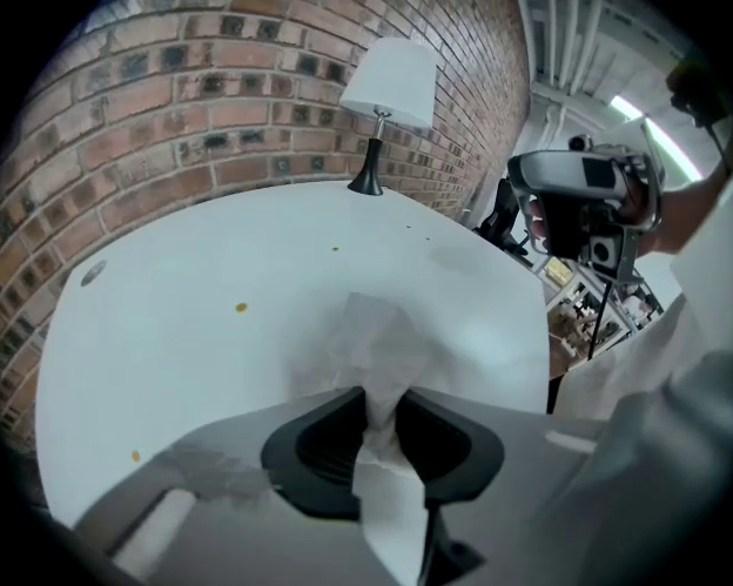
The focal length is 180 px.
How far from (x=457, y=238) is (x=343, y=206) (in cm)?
24.1

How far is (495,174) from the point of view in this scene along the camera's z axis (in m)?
1.69

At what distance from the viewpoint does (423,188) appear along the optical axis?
83.7 cm

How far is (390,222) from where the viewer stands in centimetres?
31.5

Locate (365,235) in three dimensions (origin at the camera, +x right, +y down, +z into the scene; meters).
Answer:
(-0.001, -0.086, 0.259)

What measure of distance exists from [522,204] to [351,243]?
7.76 inches

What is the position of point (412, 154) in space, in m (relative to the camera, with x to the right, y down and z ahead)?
(0.188, -0.582, 0.622)

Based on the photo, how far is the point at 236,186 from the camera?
30.7cm

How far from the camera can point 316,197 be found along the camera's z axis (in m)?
0.34

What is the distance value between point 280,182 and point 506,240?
2010 millimetres

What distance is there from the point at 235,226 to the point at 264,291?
0.15 m

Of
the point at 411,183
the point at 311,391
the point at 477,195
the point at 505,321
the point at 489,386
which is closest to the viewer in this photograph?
the point at 311,391

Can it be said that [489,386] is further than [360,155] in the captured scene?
No

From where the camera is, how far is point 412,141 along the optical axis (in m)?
0.57

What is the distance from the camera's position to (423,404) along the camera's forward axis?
0.07 meters

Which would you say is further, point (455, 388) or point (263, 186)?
point (263, 186)

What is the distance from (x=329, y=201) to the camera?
0.34 metres

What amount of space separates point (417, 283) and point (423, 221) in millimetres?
221

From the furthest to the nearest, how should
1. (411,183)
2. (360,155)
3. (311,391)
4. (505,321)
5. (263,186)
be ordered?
1. (411,183)
2. (360,155)
3. (263,186)
4. (505,321)
5. (311,391)

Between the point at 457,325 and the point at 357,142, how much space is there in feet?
1.85

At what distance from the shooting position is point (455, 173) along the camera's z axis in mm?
966

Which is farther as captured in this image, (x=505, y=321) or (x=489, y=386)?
(x=505, y=321)

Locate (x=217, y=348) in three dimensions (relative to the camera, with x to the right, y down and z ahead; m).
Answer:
(-0.112, 0.040, 0.108)
